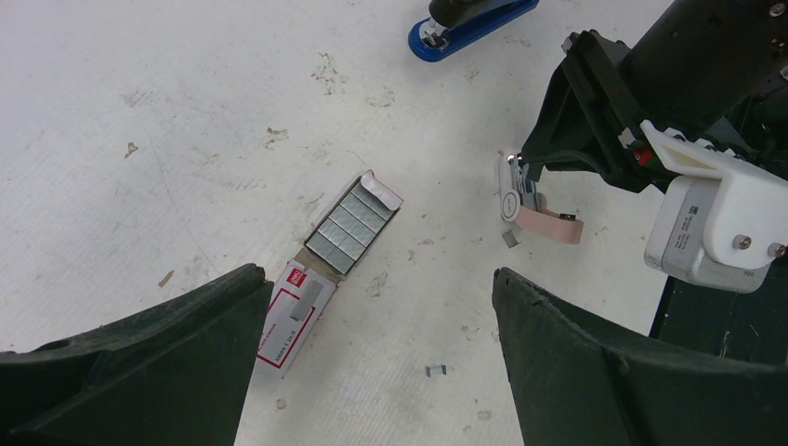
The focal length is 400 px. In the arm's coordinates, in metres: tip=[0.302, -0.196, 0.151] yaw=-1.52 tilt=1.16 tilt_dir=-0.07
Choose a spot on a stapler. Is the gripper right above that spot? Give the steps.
Stapler: pixel (464, 19)
Going straight down, the gripper lands at: (332, 302)
Offset right in the image: about 0.087 m
Offset up in the image: about 0.218 m
Image right, in the arm's axes = (cos(yaw), sin(yaw)) = (cos(-1.52), sin(-1.52)) = (0.051, -0.999)
Image up, in the arm's axes = (-sin(yaw), cos(yaw)) = (0.999, 0.051)
Move = offset right * image right + offset up * image up = 0.087 * (0.051, -0.999) + 0.218 * (0.999, 0.051) = (0.222, -0.076) m
New position = tip + move = (0.302, -0.196) + (0.222, -0.076) = (0.524, -0.272) m
Distance to move = sqrt(0.222^2 + (-0.076)^2) = 0.235 m
Lined up (within 0.02 m)? 0.235 >= 0.02, so no
